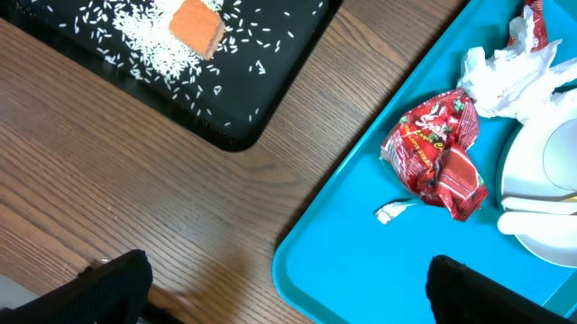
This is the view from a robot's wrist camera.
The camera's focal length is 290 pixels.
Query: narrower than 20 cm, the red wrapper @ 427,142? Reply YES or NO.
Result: YES
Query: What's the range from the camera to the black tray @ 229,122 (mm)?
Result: It's roughly 288 mm from the lens.
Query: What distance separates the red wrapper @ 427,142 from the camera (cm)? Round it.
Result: Approximately 28 cm.
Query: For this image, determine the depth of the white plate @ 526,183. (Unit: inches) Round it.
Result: It's about 12 in away.
